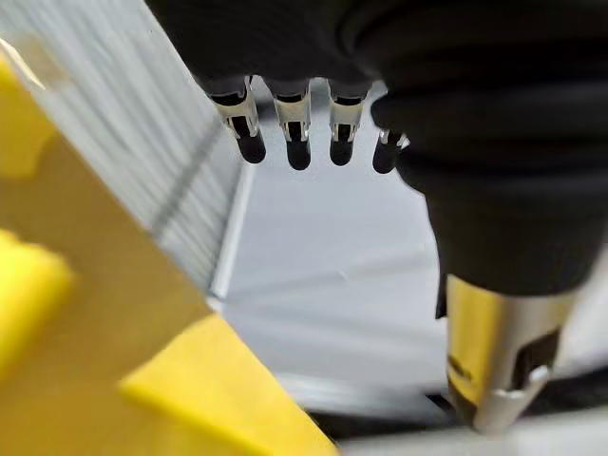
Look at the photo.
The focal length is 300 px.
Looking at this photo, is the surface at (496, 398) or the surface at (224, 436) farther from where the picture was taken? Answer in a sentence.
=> That's the surface at (224, 436).
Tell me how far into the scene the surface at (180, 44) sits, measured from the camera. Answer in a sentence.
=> The depth is 3.1 inches.
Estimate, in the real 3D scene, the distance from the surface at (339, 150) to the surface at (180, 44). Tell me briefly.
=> About 5.7 inches apart.
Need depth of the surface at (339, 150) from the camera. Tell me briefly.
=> Around 8.3 inches.
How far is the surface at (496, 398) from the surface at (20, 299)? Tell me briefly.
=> Estimated: 4.7 inches.
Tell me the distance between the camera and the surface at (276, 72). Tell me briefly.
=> Somewhere near 3.3 inches.
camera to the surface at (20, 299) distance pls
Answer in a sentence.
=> It's about 2.7 inches away.
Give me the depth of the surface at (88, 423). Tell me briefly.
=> Close to 3.1 inches.
